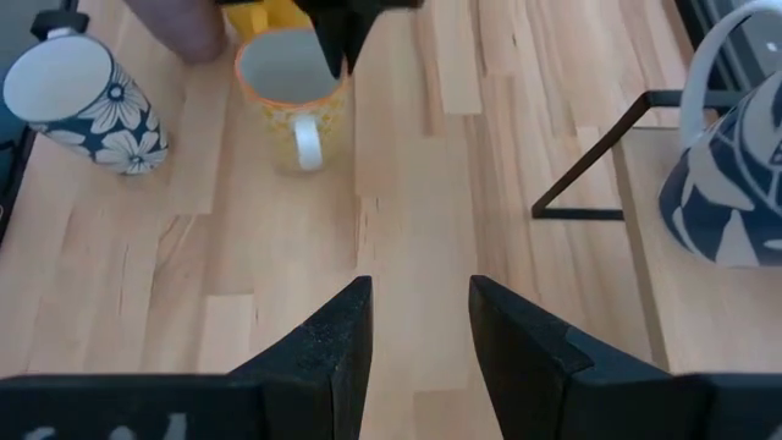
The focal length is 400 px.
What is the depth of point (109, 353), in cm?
33.6
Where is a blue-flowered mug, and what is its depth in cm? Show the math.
Location: (71, 92)
Opposite edges: (68, 147), (115, 63)
Size in pixels = sqrt((115 - 68)^2 + (147 - 63)^2) = 96 px
Physical size: about 7.9 cm
Distance from the camera = focal length * physical size / size in pixels = 400 * 7.9 / 96 = 32.9 cm
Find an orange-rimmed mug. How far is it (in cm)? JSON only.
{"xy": [288, 83], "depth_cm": 34.0}
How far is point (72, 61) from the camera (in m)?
0.31
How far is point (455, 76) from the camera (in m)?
0.44
